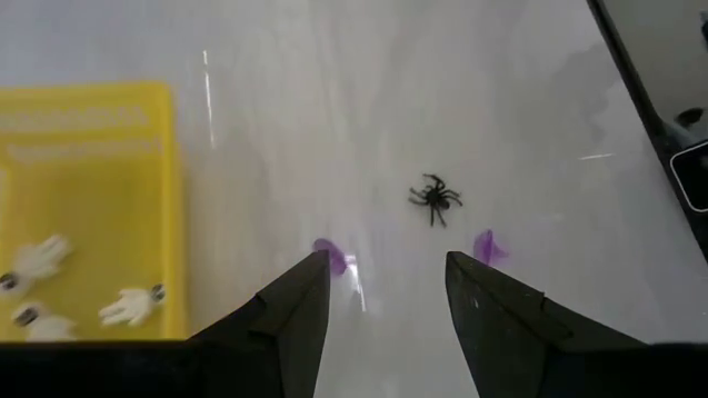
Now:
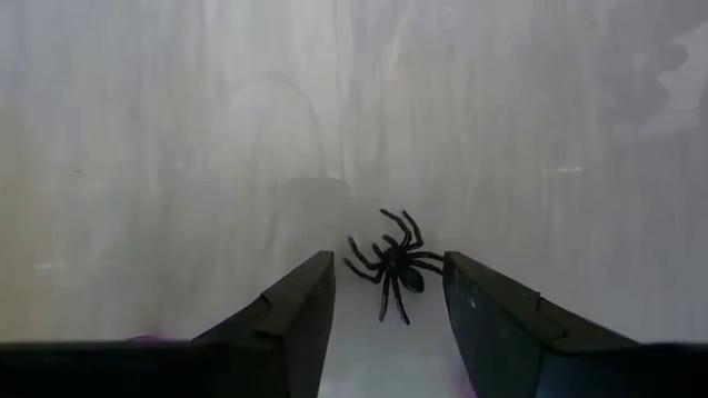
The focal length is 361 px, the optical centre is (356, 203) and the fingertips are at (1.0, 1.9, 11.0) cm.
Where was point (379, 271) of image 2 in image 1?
[427, 201]
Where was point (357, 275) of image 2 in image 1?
[415, 204]
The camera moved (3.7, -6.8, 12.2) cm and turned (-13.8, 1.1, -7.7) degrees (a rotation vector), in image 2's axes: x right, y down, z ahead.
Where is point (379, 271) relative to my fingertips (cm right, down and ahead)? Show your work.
Match in image 1: (427, 201)
Lens distortion: small
Corrected for the turn = (427, 201) rotated by (13.8, -1.1, 7.7) degrees = (427, 122)
Shift in y = 122 - 271 = -149 px
Pixels from centre = 122 - 203 = -81 px
Depth = (focal length · move down - pixels from centre · move ahead) / shift = (361 · (-6.8) - (-81) · 12.2) / (-149) = (-2454.8 - (-988.2)) / (-149) = -1466.6 / (-149) = 9.8 cm
Right of the camera = (x - centre x) · depth / focal length = (379 - 356) · 9.8 / 361 = 0.6 cm
Down from the camera = (y - centre y) · depth / focal length = (271 - 203) · 9.8 / 361 = 1.8 cm
Offset = (right, down, depth) - fingertips = (0.6, 1.8, 9.8) - (1.0, 1.9, 11.0) = (-0.4, -0.1, -1.2) cm
Between the fingers? yes
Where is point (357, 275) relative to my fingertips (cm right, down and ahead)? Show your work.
Match in image 1: (415, 204)
Lens distortion: small
Corrected for the turn = (415, 204) rotated by (13.8, -1.1, 7.7) degrees = (415, 124)
Shift in y = 124 - 275 = -151 px
Pixels from centre = 124 - 203 = -79 px
Depth = (focal length · move down - pixels from centre · move ahead) / shift = (361 · (-6.8) - (-79) · 12.2) / (-151) = (-2454.8 - (-963.8)) / (-151) = -1491 / (-151) = 9.9 cm
Right of the camera = (x - centre x) · depth / focal length = (357 - 356) · 9.9 / 361 = 0.0 cm
Down from the camera = (y - centre y) · depth / focal length = (275 - 203) · 9.9 / 361 = 2.0 cm
Offset = (right, down, depth) - fingertips = (0.0, 2.0, 9.9) - (1.0, 1.9, 11.0) = (-1.0, 0.1, -1.1) cm
Between the fingers? yes
